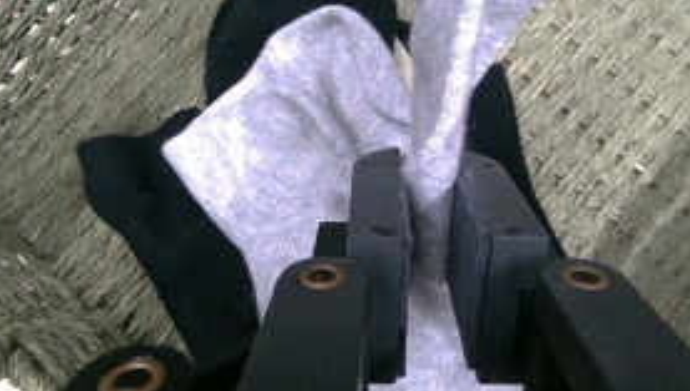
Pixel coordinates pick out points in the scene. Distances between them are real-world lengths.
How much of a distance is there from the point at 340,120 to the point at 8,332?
0.116 m

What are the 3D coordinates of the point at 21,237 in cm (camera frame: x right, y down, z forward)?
(-12.9, 1.7, 22.7)

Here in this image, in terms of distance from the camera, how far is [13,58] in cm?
20.3

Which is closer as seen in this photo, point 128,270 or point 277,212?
point 277,212

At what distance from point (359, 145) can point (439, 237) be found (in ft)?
0.209

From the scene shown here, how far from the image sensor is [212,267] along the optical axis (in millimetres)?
184

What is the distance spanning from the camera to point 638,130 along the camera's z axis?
0.215 m

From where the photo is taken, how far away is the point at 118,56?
23.3 centimetres

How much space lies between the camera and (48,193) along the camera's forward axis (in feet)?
0.751

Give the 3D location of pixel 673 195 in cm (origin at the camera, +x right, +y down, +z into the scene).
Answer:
(13.6, 0.0, 21.2)

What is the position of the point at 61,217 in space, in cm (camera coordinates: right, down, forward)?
(-11.5, 0.9, 22.8)

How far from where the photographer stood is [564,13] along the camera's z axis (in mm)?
220

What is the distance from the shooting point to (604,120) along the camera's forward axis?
0.710 feet

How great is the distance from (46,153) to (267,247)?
0.384ft

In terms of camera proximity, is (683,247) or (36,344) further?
(683,247)

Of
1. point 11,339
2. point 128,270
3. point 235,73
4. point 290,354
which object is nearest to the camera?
point 290,354

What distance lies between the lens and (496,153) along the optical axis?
0.201m

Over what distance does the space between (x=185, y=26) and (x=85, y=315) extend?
121mm

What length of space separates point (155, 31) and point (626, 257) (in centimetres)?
21.6

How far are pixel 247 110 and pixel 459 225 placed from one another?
0.334 ft

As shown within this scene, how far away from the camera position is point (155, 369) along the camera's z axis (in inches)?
2.52

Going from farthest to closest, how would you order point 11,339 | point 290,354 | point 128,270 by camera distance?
point 128,270
point 11,339
point 290,354

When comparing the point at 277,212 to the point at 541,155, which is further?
the point at 541,155
